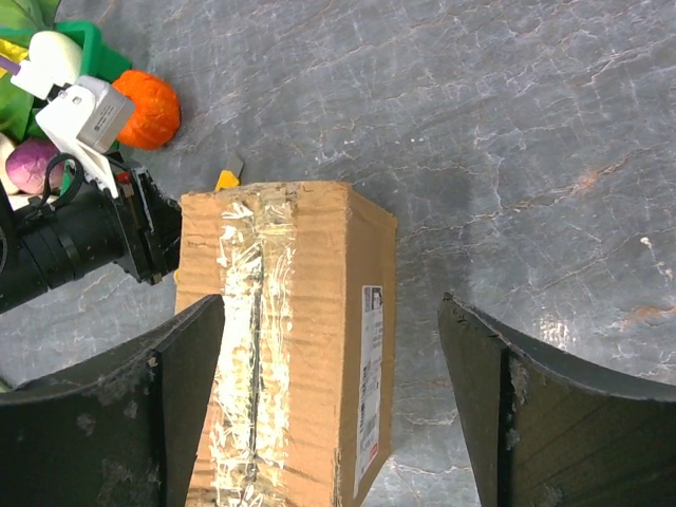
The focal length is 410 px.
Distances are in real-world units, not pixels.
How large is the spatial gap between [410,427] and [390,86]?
0.290 m

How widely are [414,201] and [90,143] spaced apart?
0.243 meters

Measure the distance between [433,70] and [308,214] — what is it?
199 millimetres

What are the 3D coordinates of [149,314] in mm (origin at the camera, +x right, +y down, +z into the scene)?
(-206, 66, 454)

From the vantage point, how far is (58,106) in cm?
26.5

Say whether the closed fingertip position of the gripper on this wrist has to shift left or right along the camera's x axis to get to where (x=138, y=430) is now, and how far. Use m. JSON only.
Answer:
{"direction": "left", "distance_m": 0.039}

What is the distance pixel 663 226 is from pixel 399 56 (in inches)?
9.46

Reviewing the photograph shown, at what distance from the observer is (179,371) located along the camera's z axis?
10.7 centimetres

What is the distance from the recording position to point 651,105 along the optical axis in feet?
0.935

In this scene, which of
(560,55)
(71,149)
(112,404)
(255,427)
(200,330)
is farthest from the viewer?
(560,55)

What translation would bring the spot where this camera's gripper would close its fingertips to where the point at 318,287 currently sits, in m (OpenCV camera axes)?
(-0.008, 0.000, 0.081)

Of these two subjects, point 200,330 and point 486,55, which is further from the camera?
point 486,55

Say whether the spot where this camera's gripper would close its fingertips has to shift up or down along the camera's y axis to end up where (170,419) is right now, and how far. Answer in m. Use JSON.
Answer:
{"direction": "down", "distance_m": 0.022}

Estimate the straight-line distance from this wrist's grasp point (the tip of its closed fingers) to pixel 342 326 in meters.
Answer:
0.076

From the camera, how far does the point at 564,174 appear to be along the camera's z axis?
304mm

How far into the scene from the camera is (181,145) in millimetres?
447

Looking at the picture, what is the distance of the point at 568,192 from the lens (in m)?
0.302

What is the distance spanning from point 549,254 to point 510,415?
248 millimetres

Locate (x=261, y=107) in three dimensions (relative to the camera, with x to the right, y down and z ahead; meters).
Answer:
(-0.074, -0.146, 0.410)

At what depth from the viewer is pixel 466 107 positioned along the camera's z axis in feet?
1.093

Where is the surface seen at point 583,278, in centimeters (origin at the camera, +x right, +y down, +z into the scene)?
(17.9, 1.8, 29.6)

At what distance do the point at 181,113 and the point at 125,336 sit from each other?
0.842 feet

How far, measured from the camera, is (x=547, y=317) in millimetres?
304

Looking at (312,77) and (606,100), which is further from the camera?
(312,77)

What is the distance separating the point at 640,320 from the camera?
11.08 inches

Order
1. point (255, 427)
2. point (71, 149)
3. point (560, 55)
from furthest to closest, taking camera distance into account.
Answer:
point (560, 55) > point (71, 149) > point (255, 427)
